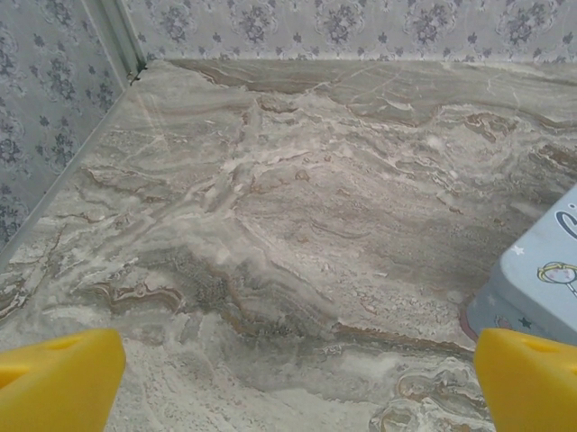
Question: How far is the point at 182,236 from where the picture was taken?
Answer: approximately 30.1 centimetres

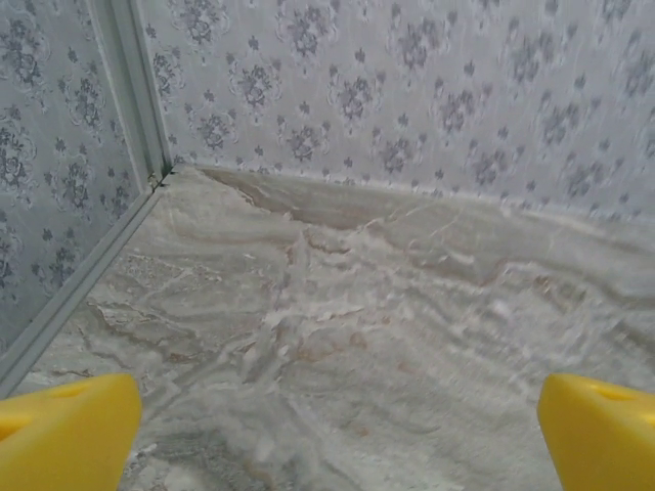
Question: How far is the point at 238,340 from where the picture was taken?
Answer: approximately 32.3 centimetres

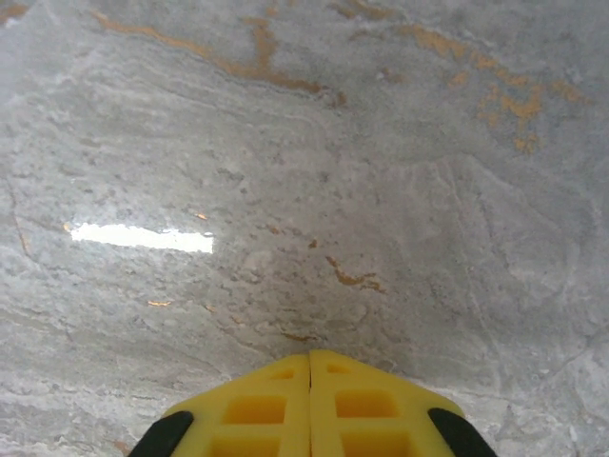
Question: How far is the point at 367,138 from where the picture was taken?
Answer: approximately 7.4 centimetres

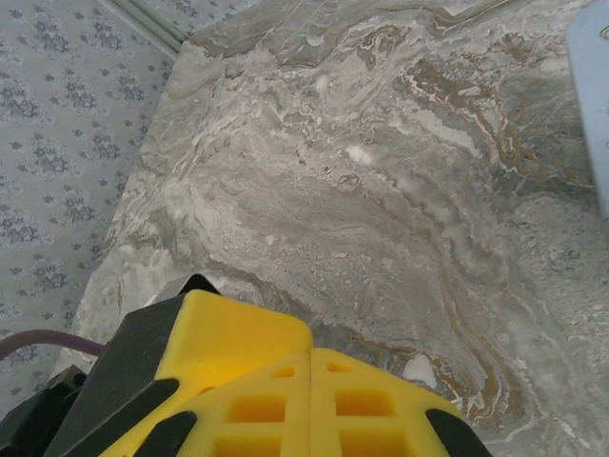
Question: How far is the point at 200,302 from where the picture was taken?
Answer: approximately 10.7 centimetres

